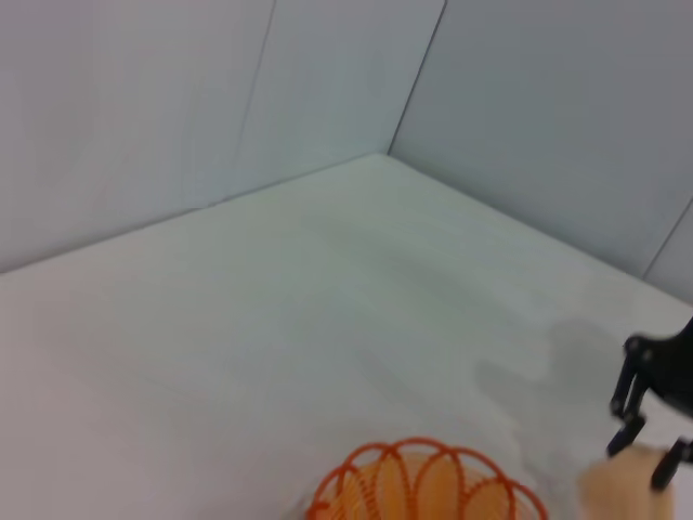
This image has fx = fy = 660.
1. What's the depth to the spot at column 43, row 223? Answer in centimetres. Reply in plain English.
The spot at column 43, row 223 sits 46.6 centimetres from the camera.
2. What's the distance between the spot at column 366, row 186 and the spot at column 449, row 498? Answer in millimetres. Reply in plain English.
The real-world distance between the spot at column 366, row 186 and the spot at column 449, row 498 is approximately 504 millimetres.
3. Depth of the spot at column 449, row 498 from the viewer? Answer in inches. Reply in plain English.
Looking through the camera, the spot at column 449, row 498 is about 14.7 inches away.
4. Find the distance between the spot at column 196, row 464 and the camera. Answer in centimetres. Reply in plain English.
The spot at column 196, row 464 lies at roughly 37.0 centimetres from the camera.
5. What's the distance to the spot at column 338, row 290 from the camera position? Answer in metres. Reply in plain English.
The distance between the lens and the spot at column 338, row 290 is 0.583 metres.
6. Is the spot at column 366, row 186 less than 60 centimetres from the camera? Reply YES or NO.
NO.
